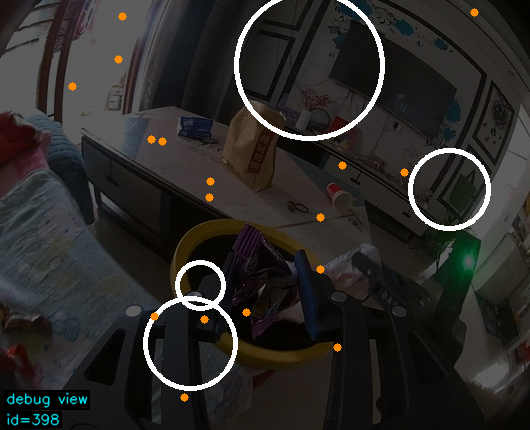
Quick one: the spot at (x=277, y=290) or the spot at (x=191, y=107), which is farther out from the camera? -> The spot at (x=191, y=107).
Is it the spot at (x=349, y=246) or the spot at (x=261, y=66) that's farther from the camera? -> The spot at (x=261, y=66).
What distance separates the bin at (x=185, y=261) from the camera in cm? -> Around 24.3 centimeters.
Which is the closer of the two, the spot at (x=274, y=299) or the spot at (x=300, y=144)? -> The spot at (x=274, y=299).
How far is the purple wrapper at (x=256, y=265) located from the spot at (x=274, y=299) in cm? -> Around 2.5 centimeters.
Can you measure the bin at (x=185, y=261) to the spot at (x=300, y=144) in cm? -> Around 166.1 centimeters.
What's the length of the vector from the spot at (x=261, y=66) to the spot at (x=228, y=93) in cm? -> Around 49.6 centimeters.
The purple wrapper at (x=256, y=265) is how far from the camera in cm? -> Around 10.9 centimeters.
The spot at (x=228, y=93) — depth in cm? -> Around 183.0 centimeters.
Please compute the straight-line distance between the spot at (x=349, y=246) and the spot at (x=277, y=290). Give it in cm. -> Around 54.7 centimeters.
